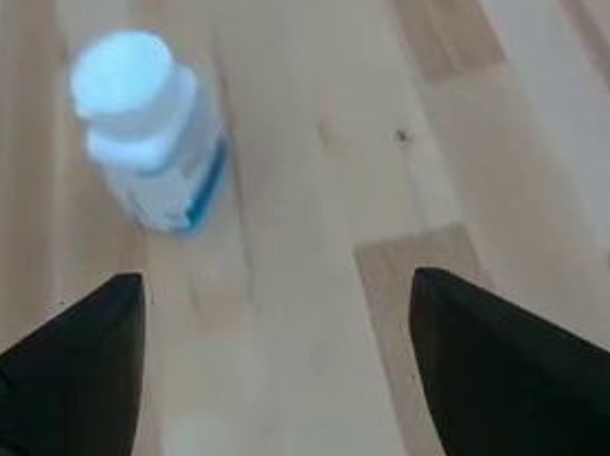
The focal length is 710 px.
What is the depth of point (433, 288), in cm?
9.8
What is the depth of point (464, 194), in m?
0.292
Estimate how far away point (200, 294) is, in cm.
29.7
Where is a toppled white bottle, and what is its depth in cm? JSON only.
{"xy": [156, 141], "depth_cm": 26.7}
